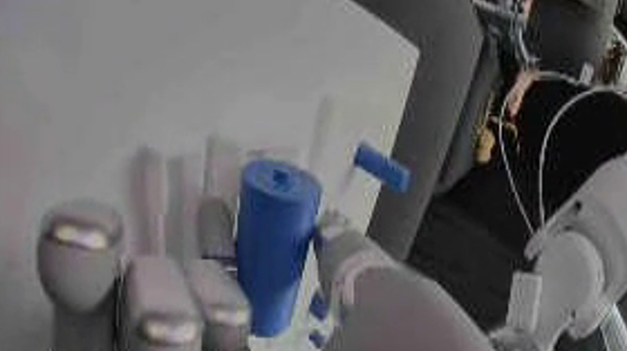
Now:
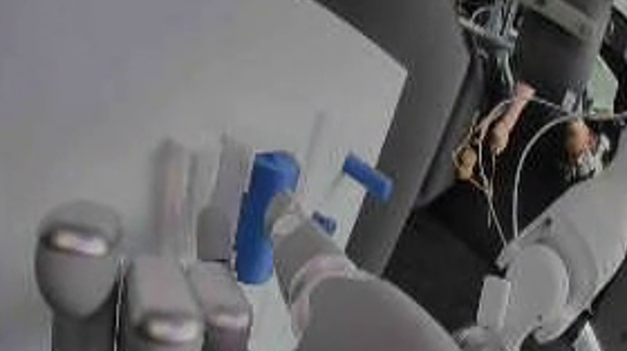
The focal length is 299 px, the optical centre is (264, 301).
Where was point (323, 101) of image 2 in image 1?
[328, 88]
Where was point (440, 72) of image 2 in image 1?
[454, 53]
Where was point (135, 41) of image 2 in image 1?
[94, 39]
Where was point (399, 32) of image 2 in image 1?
[409, 9]
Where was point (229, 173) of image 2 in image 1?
[222, 177]
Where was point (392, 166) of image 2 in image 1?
[409, 155]
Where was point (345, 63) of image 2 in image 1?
[351, 45]
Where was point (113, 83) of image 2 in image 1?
[72, 90]
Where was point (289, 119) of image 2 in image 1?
[290, 111]
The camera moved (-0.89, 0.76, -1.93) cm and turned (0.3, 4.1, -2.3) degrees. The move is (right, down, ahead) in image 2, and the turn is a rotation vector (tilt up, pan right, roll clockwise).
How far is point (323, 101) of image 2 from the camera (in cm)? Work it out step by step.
Same point in image 1: (328, 88)
Lens distortion: too large to triangulate
Depth ≈ 18.4 cm
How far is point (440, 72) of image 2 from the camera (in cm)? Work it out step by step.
Same point in image 1: (454, 53)
Lens distortion: too large to triangulate
Depth ≈ 35.6 cm
